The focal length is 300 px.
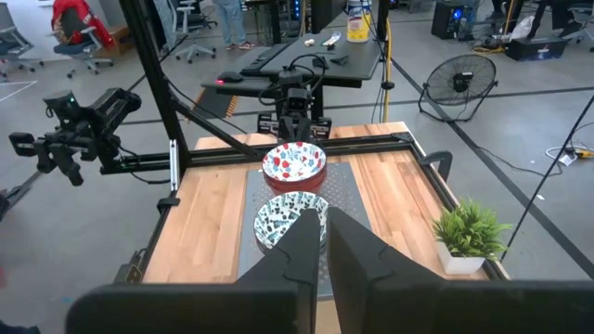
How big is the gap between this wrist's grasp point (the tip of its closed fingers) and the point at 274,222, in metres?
0.384

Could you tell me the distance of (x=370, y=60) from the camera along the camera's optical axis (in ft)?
4.068

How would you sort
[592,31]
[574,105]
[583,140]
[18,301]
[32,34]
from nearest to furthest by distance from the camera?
[18,301] → [583,140] → [574,105] → [592,31] → [32,34]

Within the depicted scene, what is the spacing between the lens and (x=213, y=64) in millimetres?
4360

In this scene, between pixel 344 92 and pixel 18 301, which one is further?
pixel 344 92

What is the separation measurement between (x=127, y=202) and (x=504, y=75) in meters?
4.107

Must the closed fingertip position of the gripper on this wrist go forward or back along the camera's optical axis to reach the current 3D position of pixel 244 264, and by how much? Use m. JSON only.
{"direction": "forward", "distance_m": 0.375}

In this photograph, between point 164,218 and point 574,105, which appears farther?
point 574,105

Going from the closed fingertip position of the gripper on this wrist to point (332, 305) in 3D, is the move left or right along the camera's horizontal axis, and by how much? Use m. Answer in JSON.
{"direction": "right", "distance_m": 0.062}

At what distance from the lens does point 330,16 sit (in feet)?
3.969

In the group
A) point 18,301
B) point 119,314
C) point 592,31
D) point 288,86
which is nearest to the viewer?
point 119,314

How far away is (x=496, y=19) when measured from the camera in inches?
171.64

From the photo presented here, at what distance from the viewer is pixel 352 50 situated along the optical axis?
1.364 m

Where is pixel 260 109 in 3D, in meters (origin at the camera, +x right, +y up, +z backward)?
(-0.360, 0.623, -3.152)

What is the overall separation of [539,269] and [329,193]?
1.583 meters

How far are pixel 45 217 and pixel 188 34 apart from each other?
12.566 ft

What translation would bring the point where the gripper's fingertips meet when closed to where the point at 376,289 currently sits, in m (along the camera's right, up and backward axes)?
(0.005, -0.005, 0.051)

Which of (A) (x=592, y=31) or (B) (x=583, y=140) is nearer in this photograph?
(B) (x=583, y=140)

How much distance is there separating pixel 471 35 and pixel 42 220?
5.500m

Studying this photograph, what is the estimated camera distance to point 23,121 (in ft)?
10.627

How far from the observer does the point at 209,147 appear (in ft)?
3.470

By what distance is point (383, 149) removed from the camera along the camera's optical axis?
965 millimetres

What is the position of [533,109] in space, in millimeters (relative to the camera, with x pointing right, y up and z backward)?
(2252, 554, -2815)

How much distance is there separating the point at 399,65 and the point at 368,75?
3.130 metres

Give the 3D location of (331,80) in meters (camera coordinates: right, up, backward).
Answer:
(0.142, 0.340, -1.159)

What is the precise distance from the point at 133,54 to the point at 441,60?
15.618 ft

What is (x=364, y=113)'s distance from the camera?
2.877 meters
